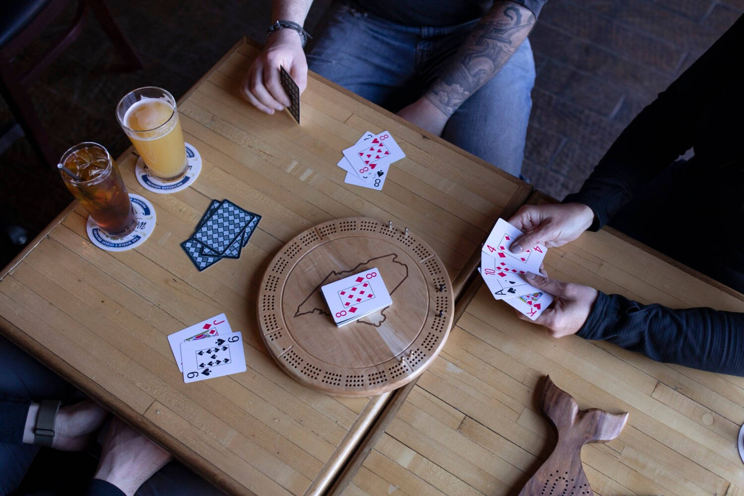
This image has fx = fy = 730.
(1) How broad is the paper coaster seen at <134, 236> (cm)?
Solution: 9.7 centimetres.
(2) Figure out the length of the tall glass of iced tea seen at <99, 188>. I need it in cm.
Solution: 14.2 centimetres.
(3) the depth at the tall glass of iced tea seen at <99, 188> (cm)?
Solution: 97.0 centimetres.
